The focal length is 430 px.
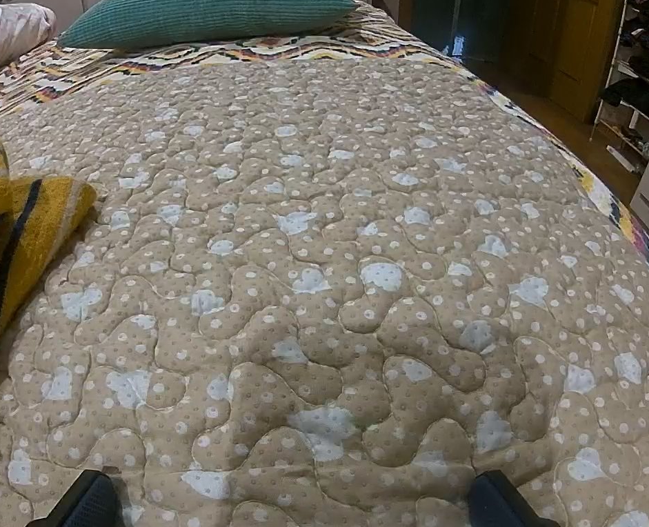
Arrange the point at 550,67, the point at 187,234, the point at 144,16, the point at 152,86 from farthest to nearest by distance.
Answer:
the point at 550,67
the point at 144,16
the point at 152,86
the point at 187,234

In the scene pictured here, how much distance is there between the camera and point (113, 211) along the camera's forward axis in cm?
19.0

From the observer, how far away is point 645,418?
0.356 ft

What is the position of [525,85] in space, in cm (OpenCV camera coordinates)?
(126.5, -118.7, 232.9)

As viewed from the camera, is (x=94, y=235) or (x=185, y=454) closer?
(x=185, y=454)

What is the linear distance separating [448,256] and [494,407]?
67 mm

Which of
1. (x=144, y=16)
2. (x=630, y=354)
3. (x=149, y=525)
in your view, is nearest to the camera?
(x=149, y=525)

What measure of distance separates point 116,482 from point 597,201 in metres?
0.277

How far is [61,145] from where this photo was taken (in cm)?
26.2

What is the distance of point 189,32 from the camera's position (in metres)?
0.508

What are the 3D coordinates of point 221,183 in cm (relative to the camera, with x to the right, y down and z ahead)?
(-5.0, -4.1, 20.6)

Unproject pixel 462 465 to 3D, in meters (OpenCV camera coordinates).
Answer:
(0.038, 0.052, 0.100)

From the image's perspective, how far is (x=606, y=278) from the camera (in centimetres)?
16.1

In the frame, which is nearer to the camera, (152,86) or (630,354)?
(630,354)

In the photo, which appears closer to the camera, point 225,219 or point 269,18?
point 225,219

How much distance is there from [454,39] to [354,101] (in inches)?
109.24

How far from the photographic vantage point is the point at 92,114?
0.998 ft

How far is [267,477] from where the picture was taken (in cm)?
9.7

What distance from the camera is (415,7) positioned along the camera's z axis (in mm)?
2314

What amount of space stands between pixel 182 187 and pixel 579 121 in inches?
96.38

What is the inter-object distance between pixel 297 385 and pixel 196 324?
42 mm

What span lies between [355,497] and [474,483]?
31 mm

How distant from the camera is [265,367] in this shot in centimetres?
12.3
